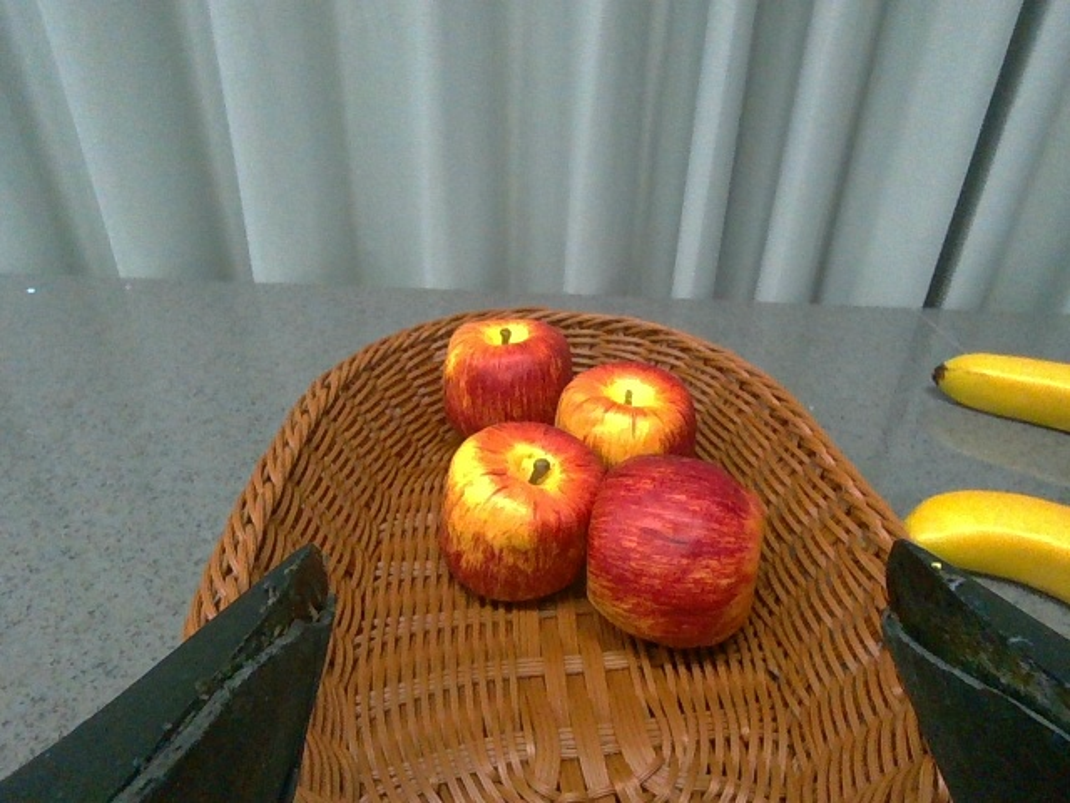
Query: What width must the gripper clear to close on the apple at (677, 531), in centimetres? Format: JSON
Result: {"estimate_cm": 5.9}
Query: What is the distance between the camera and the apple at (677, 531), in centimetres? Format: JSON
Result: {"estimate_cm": 22.4}
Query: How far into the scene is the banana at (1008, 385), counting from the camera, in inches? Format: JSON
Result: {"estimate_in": 17.1}
